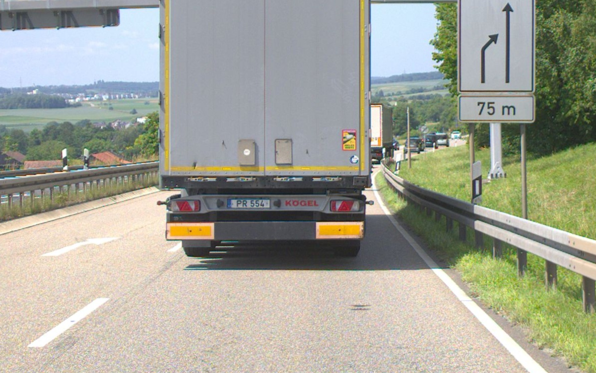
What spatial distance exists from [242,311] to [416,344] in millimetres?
2967

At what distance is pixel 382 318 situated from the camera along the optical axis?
50.2ft

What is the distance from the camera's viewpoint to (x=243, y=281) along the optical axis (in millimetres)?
19708

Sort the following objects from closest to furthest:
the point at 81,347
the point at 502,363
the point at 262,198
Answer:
the point at 502,363 < the point at 81,347 < the point at 262,198

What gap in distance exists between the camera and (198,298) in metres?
17.3

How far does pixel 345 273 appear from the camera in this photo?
2046 cm

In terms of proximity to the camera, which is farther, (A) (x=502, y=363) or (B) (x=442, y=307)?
(B) (x=442, y=307)

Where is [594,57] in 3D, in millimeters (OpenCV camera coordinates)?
(9641, -4150, 55956)

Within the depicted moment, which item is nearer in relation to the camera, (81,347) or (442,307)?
(81,347)

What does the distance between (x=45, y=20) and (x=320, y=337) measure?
44.3 m

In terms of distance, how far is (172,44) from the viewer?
19.7 meters

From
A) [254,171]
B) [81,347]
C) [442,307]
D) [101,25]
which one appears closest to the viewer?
[81,347]

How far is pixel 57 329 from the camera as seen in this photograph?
14.3m

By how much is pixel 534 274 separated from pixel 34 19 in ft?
134

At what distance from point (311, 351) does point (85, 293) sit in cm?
540

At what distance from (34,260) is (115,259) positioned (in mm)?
1086

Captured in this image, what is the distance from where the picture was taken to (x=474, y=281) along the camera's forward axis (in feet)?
64.0

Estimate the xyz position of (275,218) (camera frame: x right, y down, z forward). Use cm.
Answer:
(-30, 42, 2278)

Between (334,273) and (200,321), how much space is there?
18.2 feet

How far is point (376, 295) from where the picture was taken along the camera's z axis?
17.8m

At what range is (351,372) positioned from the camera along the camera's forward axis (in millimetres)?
11663

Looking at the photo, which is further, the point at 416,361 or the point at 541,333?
the point at 541,333

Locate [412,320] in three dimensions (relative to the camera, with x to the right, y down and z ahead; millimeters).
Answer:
(1005, 1173, 15205)
